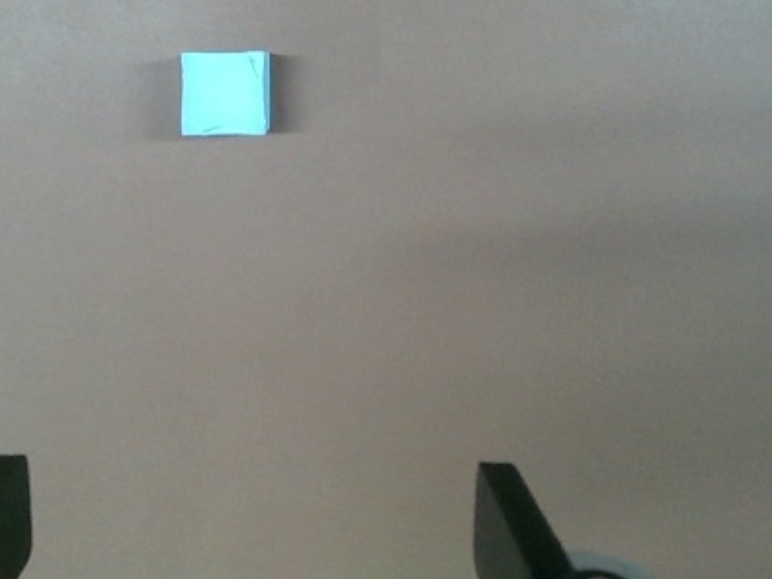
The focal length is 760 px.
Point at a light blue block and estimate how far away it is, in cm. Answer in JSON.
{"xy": [223, 83], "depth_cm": 54.4}
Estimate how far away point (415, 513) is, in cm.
67.0
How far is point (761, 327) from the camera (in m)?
0.630
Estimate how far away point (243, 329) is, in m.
0.640
